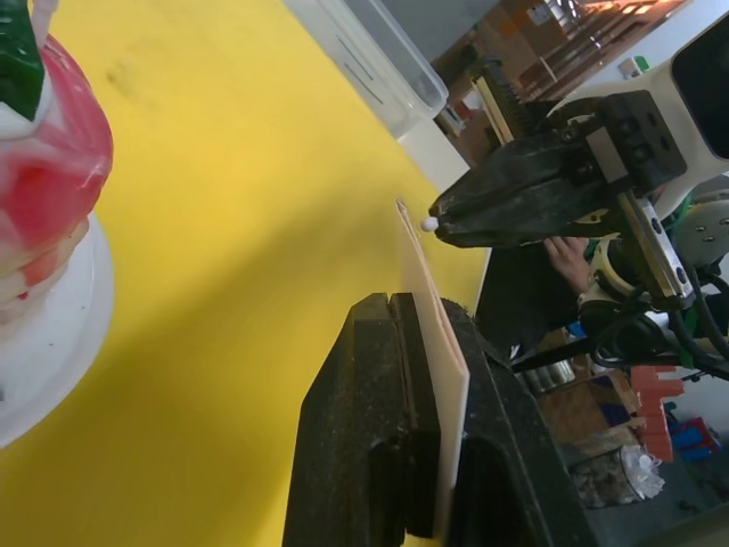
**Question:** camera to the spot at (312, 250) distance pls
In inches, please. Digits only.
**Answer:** 9

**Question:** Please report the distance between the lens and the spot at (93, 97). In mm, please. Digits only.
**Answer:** 109

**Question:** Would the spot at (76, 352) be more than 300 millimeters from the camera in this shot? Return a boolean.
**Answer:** false

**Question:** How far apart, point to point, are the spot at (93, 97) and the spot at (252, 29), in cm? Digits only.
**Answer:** 27

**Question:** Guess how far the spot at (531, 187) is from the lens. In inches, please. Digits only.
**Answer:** 6

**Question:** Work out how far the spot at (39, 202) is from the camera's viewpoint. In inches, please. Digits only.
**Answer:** 3

